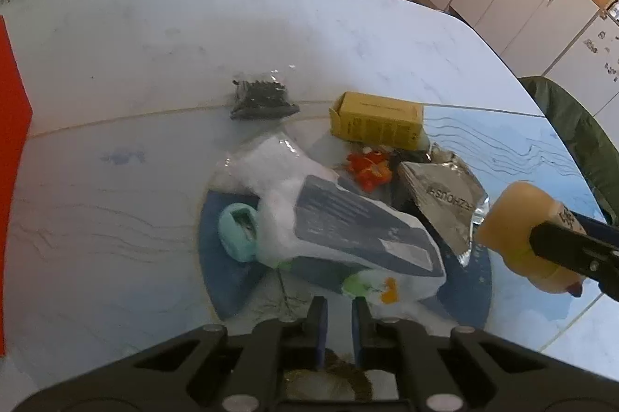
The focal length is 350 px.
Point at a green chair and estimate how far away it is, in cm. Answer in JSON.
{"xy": [583, 148], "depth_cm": 55.6}
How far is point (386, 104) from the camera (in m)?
0.284
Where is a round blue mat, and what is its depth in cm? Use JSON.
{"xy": [226, 274], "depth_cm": 21.3}
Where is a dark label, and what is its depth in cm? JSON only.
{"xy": [351, 227], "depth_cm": 19.7}
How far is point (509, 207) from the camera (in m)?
0.176
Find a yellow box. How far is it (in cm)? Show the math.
Position in the image: (379, 118)
Edges: (329, 114), (423, 128)
Apparent size = sqrt((423 - 329)^2 + (128 - 114)^2) = 95 px
Real size: about 8.0 cm
Distance = focal length * real size / apparent size = 350 * 8.0 / 95 = 29.5 cm
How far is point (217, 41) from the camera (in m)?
0.312
